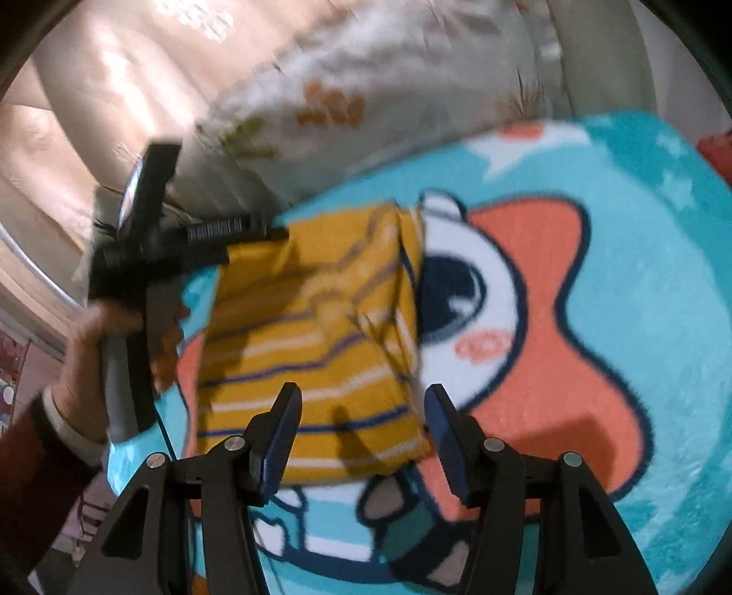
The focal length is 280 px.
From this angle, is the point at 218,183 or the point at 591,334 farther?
the point at 218,183

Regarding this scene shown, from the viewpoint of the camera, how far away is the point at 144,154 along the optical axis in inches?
4.96

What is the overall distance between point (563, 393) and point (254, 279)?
0.253m

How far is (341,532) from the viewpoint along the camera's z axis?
0.145 meters

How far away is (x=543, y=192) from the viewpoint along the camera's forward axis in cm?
19.1

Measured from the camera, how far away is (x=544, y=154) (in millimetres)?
205

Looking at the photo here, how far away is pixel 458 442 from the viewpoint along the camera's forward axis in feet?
0.252

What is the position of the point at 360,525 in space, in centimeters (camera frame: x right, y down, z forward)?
(-0.1, 13.3, 14.4)

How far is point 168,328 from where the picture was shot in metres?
0.164

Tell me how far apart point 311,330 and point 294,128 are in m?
0.250

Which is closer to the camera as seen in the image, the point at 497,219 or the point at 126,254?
the point at 126,254

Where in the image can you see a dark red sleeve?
(28, 481)

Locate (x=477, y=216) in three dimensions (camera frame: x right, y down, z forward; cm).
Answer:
(10.0, -8.6, 21.9)

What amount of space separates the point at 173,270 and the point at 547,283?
0.250m

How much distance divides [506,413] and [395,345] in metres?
0.079

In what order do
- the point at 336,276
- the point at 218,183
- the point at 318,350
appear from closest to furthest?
the point at 318,350 < the point at 336,276 < the point at 218,183

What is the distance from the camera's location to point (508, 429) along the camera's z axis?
13.5cm

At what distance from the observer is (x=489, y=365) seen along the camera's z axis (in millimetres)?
160
